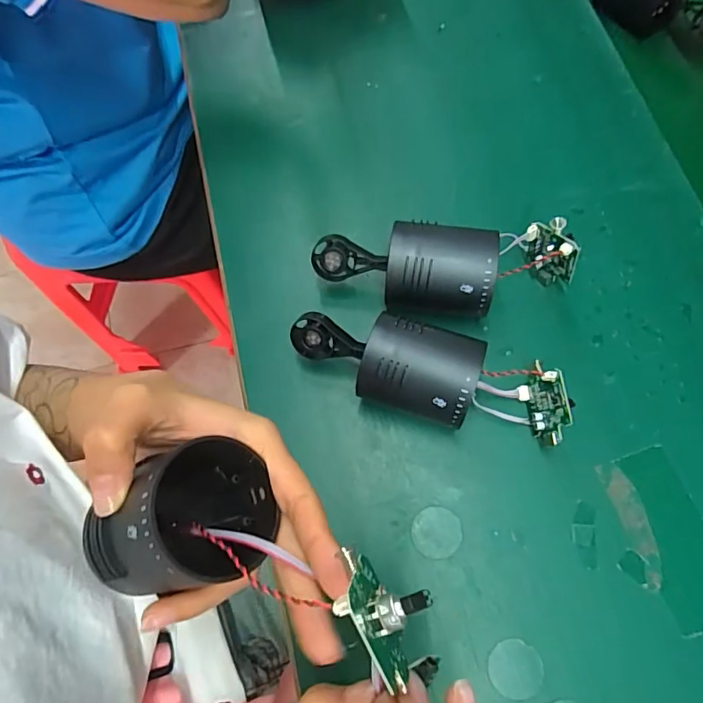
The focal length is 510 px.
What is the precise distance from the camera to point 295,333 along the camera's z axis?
321 millimetres

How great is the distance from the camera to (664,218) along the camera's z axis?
0.369 meters

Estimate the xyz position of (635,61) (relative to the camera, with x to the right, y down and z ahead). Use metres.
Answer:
(0.257, -0.261, 0.463)

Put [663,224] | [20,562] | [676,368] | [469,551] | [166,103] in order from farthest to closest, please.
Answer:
[166,103]
[663,224]
[676,368]
[469,551]
[20,562]

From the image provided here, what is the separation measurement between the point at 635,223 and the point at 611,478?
18.8 centimetres

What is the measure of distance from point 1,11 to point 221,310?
44.0 centimetres

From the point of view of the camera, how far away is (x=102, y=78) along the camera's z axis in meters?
0.480

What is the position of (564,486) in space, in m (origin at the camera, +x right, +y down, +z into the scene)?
(0.131, 0.082, 0.303)

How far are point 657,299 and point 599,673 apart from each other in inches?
9.29

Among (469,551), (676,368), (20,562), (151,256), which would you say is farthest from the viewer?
(151,256)

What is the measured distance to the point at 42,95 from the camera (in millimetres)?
460

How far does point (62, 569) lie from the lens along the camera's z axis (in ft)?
0.846

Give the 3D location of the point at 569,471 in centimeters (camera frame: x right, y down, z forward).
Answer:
(13.4, 7.4, 30.6)

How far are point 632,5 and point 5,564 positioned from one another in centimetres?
59.2

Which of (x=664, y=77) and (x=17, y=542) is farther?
(x=664, y=77)

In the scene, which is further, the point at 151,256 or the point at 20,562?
the point at 151,256

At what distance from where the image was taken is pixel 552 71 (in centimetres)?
41.9

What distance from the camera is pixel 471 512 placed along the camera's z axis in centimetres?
30.0

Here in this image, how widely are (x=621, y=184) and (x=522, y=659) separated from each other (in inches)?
13.05

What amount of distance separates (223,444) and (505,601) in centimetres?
19.1

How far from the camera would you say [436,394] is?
27.9 cm

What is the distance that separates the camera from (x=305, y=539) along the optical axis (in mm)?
192

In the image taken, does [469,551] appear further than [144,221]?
No
